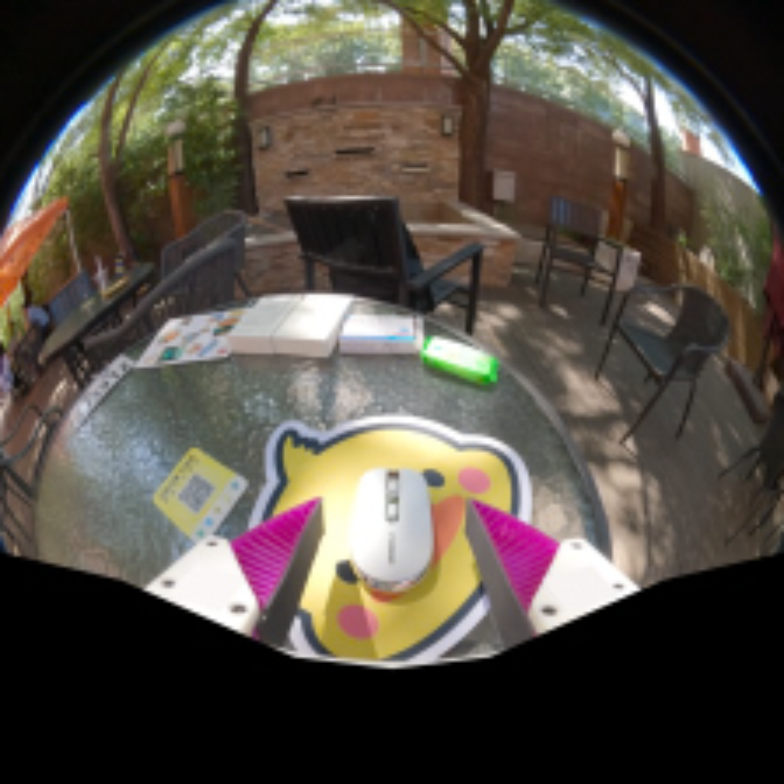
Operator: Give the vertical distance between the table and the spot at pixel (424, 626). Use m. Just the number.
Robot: 0.000
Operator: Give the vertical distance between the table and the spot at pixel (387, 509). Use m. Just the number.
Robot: 0.026
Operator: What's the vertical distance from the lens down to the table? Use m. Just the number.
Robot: 0.225
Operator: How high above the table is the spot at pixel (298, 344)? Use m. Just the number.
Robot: 0.015
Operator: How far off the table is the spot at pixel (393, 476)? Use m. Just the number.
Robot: 0.019
